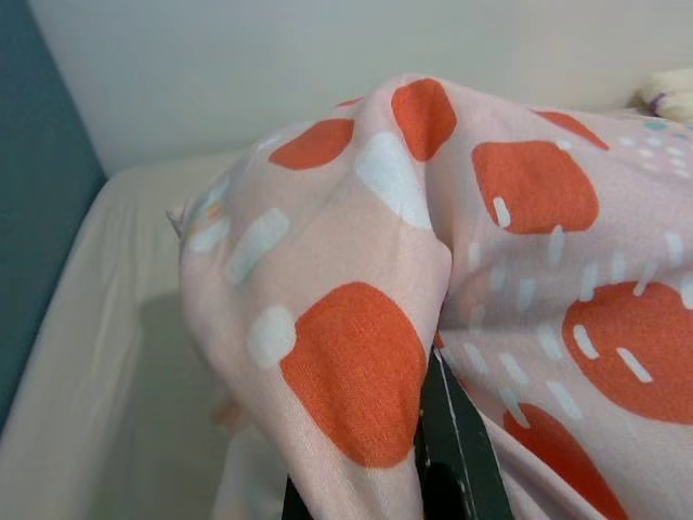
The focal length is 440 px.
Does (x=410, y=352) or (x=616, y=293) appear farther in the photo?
(x=616, y=293)

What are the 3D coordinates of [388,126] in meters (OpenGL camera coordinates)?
(0.010, 0.034, -0.112)

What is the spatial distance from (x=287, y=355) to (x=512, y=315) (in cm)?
5.3

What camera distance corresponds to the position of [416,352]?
2.99 inches

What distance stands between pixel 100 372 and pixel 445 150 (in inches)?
16.91

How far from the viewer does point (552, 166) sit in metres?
0.10

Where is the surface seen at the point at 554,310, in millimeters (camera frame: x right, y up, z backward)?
(47, -11, -99)

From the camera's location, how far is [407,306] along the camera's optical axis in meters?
0.08

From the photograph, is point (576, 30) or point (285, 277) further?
point (576, 30)

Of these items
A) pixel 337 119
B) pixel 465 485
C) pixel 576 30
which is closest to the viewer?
pixel 465 485

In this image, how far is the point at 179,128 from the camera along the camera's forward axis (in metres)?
0.83

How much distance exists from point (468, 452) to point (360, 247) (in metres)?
0.04

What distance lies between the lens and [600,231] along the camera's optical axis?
98 millimetres

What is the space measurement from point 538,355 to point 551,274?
0.02 m

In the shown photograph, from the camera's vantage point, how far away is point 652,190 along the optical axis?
0.11 m

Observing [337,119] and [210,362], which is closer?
[210,362]

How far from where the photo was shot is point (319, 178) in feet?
0.34

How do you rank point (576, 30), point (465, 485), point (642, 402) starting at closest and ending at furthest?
point (465, 485), point (642, 402), point (576, 30)

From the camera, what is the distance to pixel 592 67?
934mm

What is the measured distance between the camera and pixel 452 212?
0.10 metres

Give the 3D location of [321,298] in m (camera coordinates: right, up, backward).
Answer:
(-0.005, -0.007, -0.084)

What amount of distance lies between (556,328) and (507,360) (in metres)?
0.01

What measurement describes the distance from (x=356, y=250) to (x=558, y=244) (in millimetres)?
46
